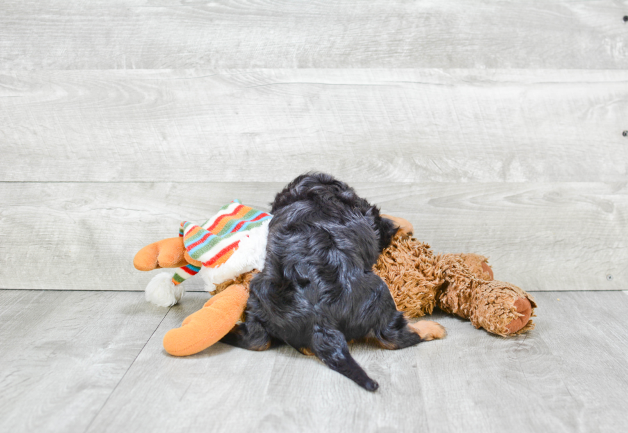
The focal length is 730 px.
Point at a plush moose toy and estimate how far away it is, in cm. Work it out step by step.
Pixel: (396, 268)
Edge pixels: (136, 268), (530, 296)
Size in pixels = √((530 - 136)² + (296 - 268)²) = 395 px
Actual size ≈ 43.0 cm
Depth = focal length · actual size / size in pixels = 730 · 43.0 / 395 = 79.5 cm
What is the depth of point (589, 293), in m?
0.929
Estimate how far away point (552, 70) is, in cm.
89.6
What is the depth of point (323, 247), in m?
0.726
